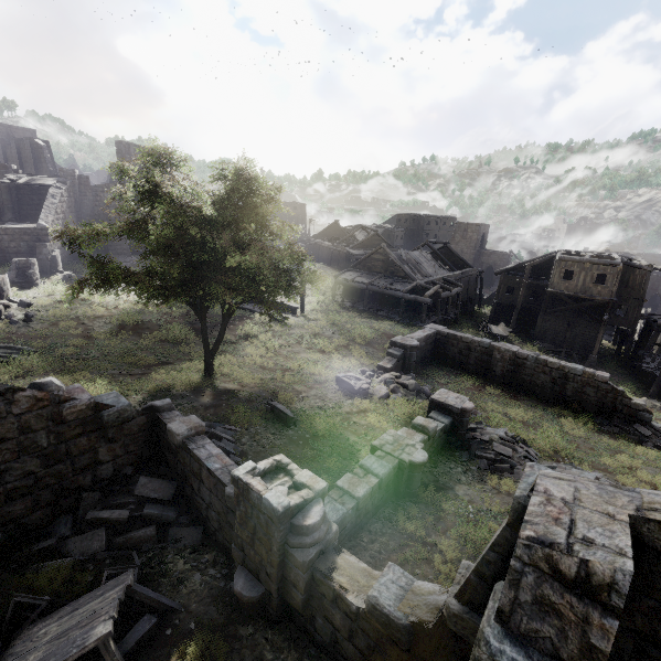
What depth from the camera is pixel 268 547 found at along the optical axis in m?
6.46

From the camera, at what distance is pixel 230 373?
17731 millimetres

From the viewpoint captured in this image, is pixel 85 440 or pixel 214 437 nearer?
pixel 85 440

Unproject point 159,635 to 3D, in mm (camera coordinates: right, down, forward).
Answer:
(-3071, 5474, 6470)

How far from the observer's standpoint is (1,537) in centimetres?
746

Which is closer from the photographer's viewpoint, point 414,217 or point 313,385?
point 313,385

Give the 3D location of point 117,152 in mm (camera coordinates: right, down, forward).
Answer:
(-23316, -19465, 38760)

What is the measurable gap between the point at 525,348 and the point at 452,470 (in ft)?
78.6

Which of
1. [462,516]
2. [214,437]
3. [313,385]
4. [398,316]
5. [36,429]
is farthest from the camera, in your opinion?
[398,316]

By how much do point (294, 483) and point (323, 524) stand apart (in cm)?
97

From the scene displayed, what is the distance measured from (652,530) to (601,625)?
1057 millimetres

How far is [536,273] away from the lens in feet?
131

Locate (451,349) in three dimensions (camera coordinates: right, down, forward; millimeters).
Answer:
(8523, 1316, 24666)

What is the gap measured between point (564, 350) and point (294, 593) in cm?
3237

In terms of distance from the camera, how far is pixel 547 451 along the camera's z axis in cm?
1559

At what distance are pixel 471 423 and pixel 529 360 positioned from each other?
26.6 feet

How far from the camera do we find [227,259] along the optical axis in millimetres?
13490

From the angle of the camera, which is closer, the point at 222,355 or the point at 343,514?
the point at 343,514

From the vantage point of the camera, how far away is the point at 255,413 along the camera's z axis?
14399mm

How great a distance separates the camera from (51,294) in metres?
22.2

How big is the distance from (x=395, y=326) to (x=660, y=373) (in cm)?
1863

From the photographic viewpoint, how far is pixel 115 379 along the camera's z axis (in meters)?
15.3

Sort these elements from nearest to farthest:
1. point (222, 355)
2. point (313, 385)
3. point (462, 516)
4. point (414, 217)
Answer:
point (462, 516) → point (313, 385) → point (222, 355) → point (414, 217)
